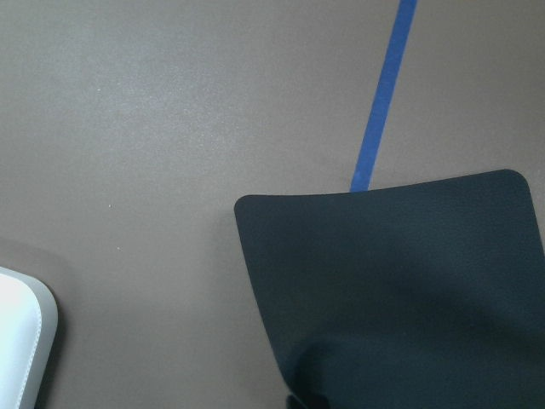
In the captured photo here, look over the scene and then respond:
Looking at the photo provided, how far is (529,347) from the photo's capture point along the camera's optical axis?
0.19 metres

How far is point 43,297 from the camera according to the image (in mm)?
225

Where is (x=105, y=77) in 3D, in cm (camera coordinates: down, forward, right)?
(-8.2, 25.7, -11.0)

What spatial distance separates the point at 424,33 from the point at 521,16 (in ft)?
0.18

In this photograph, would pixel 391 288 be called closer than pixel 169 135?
Yes

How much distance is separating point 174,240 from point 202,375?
79mm

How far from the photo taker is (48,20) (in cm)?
26.6

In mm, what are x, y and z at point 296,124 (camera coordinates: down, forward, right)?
(-47, 237, 15)

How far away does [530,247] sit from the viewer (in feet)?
0.69

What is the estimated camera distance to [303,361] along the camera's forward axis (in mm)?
198

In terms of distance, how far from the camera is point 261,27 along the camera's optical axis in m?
0.25

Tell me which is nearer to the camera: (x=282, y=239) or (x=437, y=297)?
(x=437, y=297)

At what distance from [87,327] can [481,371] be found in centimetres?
21.8

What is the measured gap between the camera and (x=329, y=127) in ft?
0.77

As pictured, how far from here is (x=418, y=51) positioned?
231 mm

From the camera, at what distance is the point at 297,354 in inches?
7.88

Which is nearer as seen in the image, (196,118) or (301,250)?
(301,250)

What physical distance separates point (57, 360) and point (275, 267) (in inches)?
5.57

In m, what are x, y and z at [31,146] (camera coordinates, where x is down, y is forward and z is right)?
(-0.036, 0.252, -0.155)

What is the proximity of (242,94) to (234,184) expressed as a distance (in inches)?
2.24

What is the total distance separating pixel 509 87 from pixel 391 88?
0.214 feet
